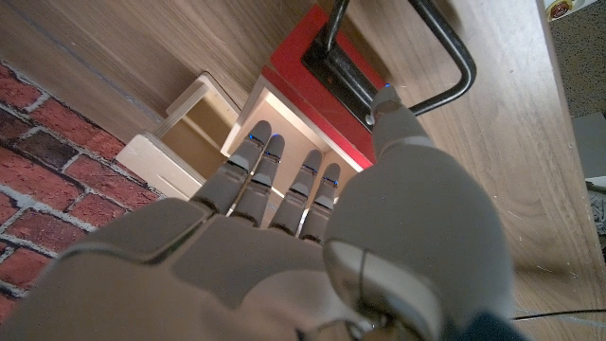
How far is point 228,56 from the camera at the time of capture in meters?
0.237

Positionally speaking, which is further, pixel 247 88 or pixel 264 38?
pixel 247 88

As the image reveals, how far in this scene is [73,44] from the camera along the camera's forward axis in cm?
32.6

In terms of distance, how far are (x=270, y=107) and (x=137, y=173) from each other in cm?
22.1

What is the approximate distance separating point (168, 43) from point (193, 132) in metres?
0.130

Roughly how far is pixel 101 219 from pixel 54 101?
10.94 inches

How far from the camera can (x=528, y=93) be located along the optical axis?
163 mm

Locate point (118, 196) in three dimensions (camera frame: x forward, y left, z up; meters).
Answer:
(0.548, 0.486, -0.044)

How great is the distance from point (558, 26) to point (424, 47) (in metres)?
0.078

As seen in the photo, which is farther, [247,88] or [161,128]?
[247,88]

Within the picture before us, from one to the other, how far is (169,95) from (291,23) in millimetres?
250

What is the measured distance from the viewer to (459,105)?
187mm

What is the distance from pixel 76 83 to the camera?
0.414 m

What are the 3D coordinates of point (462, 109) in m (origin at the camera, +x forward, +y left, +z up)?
(0.188, -0.138, 0.056)

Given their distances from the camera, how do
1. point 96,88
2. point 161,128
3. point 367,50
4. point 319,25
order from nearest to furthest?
point 319,25 → point 367,50 → point 161,128 → point 96,88

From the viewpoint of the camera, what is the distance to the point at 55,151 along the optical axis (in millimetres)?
489

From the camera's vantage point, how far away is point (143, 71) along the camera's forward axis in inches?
12.29

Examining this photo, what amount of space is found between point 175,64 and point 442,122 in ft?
1.065

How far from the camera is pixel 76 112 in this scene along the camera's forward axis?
52.0 centimetres

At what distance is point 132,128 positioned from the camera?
1.558 feet

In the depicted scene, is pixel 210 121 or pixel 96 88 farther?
pixel 96 88

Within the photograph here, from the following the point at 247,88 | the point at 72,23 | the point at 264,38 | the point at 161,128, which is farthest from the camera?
the point at 72,23

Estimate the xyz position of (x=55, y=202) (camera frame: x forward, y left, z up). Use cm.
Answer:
(48.1, 57.0, -5.1)
